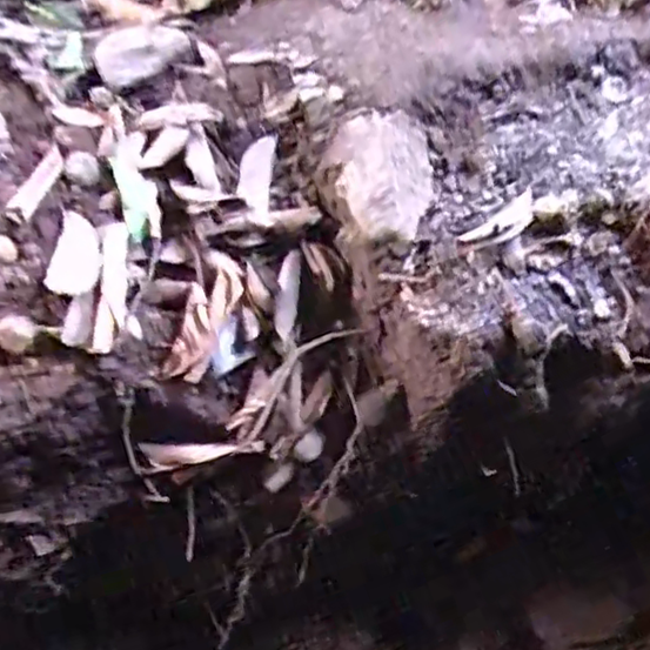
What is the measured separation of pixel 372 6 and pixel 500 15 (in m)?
0.148

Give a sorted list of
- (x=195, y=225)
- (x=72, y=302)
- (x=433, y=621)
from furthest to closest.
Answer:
1. (x=433, y=621)
2. (x=195, y=225)
3. (x=72, y=302)

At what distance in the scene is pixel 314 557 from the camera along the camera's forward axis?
848 mm

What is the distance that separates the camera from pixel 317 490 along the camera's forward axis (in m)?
0.784

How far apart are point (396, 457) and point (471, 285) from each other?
20.4cm

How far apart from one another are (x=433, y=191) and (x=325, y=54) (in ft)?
0.656

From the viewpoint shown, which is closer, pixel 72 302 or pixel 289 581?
pixel 72 302

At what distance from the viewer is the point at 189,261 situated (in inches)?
29.39

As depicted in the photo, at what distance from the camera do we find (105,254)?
0.705 m

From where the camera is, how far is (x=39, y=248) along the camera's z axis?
701 millimetres

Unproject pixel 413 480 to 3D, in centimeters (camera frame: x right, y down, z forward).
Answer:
(9.9, 17.4, 81.9)

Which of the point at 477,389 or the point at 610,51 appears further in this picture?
the point at 610,51

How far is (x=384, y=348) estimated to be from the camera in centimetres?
75.5

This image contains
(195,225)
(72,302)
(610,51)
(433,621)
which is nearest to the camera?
(72,302)

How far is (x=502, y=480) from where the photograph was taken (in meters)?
0.858

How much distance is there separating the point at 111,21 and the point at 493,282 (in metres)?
0.527

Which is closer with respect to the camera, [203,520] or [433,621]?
[203,520]

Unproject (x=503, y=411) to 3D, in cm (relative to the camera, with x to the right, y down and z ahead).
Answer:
(19.1, 9.4, 77.8)

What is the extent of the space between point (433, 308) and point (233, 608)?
417 mm

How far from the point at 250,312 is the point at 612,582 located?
678 millimetres

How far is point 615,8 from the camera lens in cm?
85.6

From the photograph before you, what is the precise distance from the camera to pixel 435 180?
751mm

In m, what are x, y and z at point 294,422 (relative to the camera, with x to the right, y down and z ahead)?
(-0.029, 0.099, 0.745)
